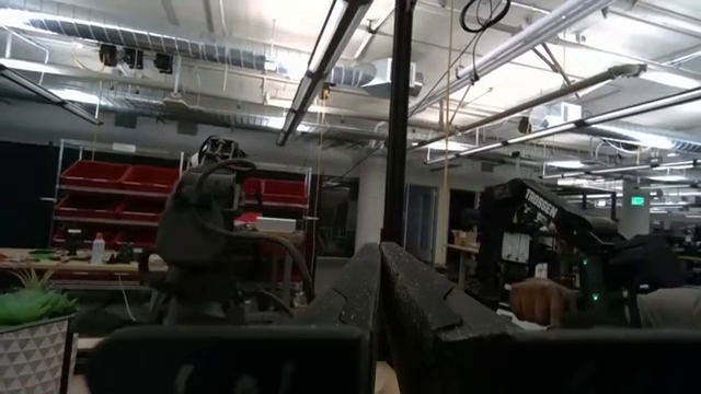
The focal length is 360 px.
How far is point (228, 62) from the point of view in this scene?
3.72 m

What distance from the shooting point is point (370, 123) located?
195.25 inches

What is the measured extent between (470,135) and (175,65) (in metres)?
3.88

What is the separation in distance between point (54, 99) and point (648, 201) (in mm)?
7590

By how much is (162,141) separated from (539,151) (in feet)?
16.84

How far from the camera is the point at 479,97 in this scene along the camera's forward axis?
14.275 ft

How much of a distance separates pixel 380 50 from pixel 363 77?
32.2 cm

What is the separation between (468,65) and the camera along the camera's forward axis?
3543mm

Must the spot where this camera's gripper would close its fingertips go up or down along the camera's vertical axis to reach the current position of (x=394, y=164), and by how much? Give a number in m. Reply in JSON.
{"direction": "up", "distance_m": 0.102}

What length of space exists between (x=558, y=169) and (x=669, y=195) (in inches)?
57.08

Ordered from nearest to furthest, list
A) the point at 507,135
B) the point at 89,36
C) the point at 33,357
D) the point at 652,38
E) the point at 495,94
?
the point at 33,357 → the point at 652,38 → the point at 89,36 → the point at 495,94 → the point at 507,135

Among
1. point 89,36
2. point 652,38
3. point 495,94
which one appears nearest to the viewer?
point 652,38

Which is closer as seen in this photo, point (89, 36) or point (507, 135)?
point (89, 36)

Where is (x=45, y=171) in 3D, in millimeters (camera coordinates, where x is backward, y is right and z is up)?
(-3477, -3050, 289)

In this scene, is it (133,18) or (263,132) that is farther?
(263,132)

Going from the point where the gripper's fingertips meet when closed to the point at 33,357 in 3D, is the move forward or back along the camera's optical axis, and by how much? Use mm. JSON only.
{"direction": "forward", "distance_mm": 407}

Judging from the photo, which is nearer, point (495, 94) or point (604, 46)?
point (604, 46)

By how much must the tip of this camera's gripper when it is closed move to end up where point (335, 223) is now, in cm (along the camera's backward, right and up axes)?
(-481.3, -24.9, -30.5)

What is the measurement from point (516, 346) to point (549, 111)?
16.724 feet

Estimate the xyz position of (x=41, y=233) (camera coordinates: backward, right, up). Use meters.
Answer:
(-3.325, -2.958, -0.316)

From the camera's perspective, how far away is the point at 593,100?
4.14m

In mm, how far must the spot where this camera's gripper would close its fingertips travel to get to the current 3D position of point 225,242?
281

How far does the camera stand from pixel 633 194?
15.852 feet

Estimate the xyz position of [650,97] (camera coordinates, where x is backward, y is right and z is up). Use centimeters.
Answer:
(-396.0, 335.5, 115.8)

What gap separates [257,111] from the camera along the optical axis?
15.352ft

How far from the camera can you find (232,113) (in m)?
4.63

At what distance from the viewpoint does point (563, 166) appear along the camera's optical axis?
5019mm
